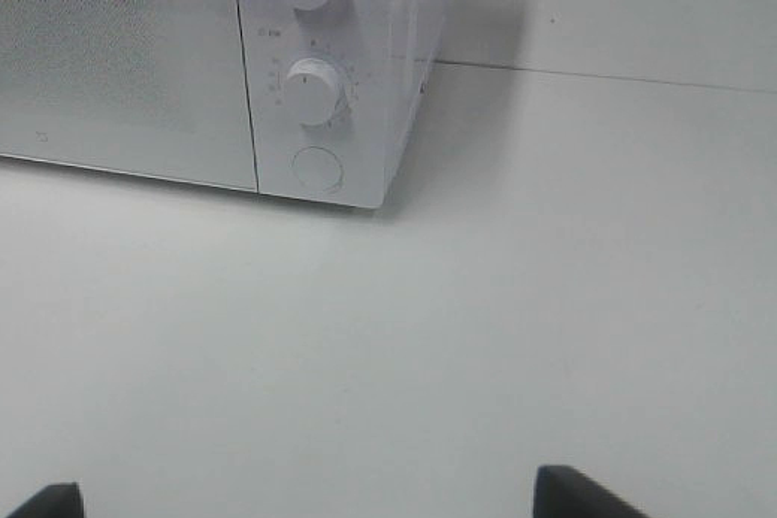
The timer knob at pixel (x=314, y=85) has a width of thirty-eight millimetres.
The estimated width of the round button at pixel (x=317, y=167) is thirty-five millimetres.
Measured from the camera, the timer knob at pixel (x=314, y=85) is four hundred fifty-three millimetres away.
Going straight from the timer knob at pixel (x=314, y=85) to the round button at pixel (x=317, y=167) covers seventy-four millimetres.
